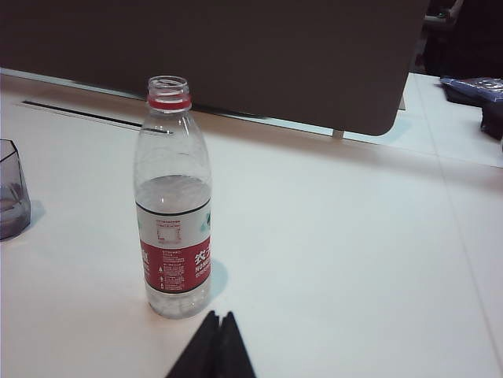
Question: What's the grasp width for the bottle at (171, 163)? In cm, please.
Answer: approx. 6.2 cm

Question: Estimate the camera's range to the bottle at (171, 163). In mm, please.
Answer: approx. 281 mm

